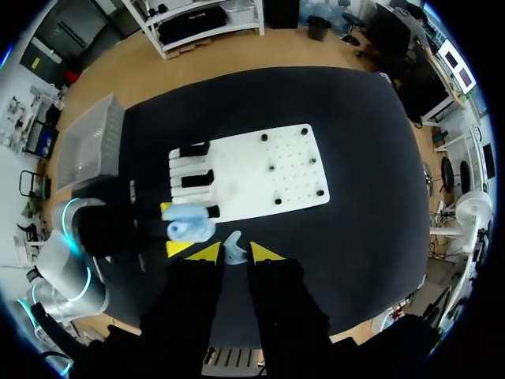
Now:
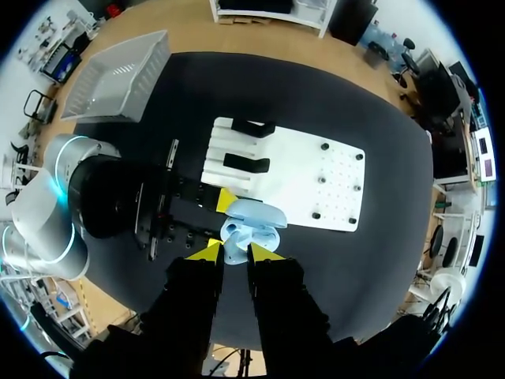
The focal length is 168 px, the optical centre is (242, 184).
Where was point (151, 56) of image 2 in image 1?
[107, 121]
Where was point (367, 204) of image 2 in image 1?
[331, 172]
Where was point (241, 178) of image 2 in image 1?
[202, 193]
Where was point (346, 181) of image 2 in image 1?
[299, 159]
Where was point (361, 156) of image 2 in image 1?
[306, 130]
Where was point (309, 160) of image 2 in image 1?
[254, 155]
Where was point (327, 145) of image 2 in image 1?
[265, 136]
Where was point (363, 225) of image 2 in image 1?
[335, 193]
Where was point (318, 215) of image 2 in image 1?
[280, 200]
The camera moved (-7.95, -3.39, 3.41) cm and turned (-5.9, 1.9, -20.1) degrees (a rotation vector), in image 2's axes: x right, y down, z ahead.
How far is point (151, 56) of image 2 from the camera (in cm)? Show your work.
Same point in image 1: (107, 121)
Lens distortion: too large to triangulate
Depth by eye ~ 23.1 cm
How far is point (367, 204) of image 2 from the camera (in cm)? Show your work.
Same point in image 1: (331, 172)
Lens distortion: too large to triangulate
Depth by eye ~ 26.2 cm
